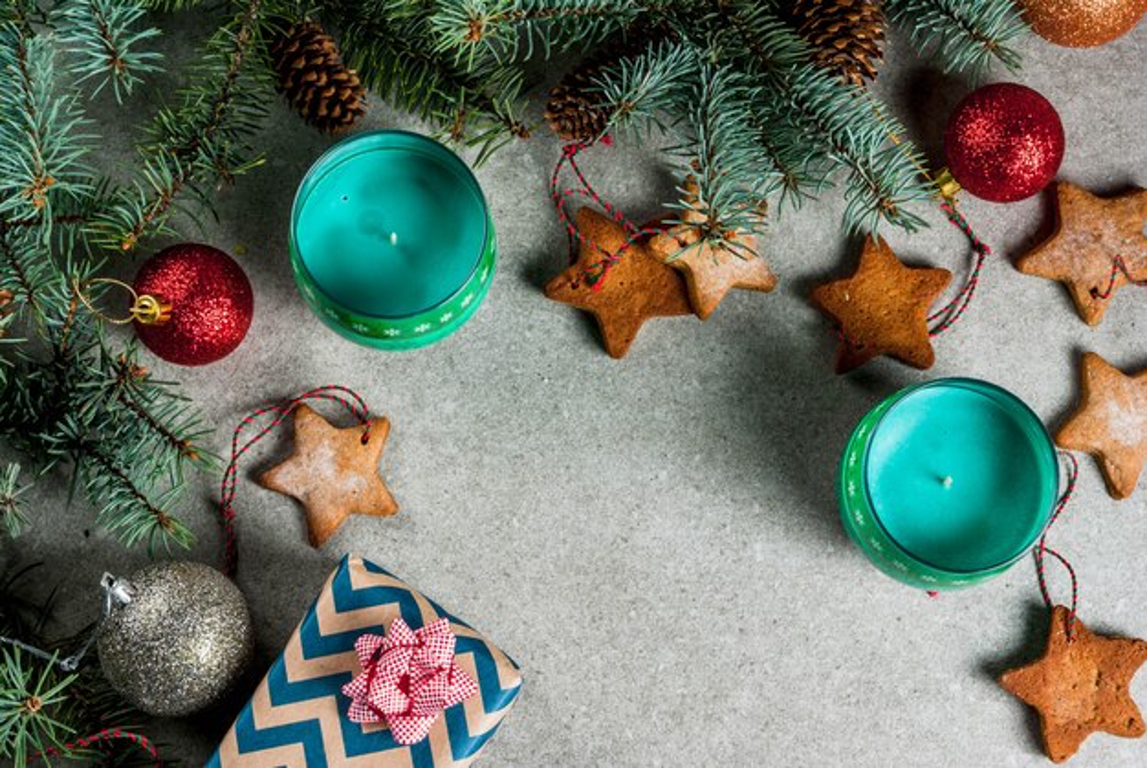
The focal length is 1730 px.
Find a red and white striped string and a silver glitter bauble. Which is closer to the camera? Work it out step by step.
Red and white striped string: at (1058, 556), depth ≈ 85.5 cm
Silver glitter bauble: at (174, 638), depth ≈ 76.4 cm
Compare the depths: 76.4 < 85.5
Closer to the camera: silver glitter bauble
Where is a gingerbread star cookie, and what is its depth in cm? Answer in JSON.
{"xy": [618, 285], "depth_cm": 85.4}
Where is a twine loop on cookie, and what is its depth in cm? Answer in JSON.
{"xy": [262, 433], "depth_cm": 85.0}
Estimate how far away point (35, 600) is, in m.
0.842
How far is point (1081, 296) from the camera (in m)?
0.861
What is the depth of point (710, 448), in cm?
85.8
